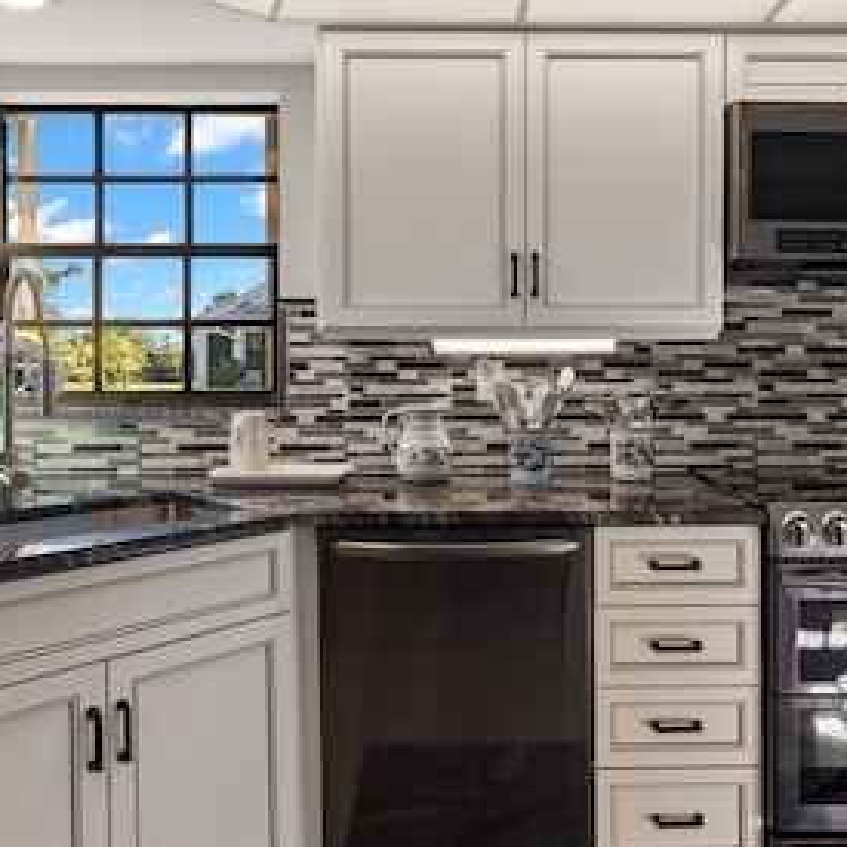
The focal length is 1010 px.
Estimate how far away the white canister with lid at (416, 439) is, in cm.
272.9
